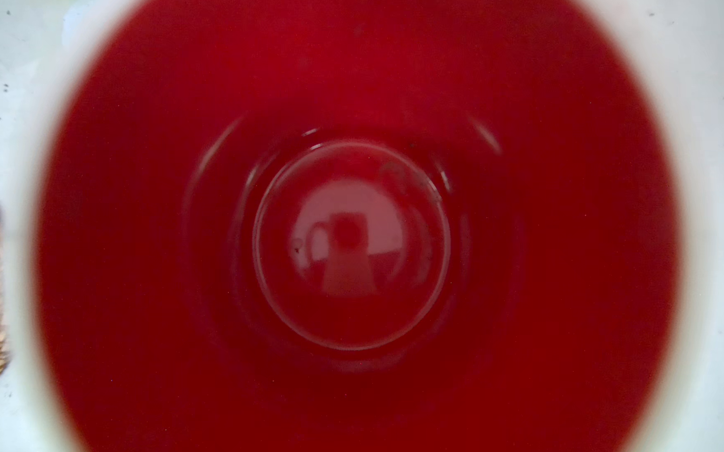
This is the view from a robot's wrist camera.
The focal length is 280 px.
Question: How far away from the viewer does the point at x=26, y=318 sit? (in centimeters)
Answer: 5.7cm

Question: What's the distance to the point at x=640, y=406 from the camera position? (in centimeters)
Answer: 6.1cm

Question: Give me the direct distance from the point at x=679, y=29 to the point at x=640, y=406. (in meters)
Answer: 0.184m

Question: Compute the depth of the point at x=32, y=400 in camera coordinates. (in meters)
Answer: 0.054m

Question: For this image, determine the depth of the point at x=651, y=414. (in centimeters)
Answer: 5.9cm

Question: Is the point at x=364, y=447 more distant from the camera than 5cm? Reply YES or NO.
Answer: YES

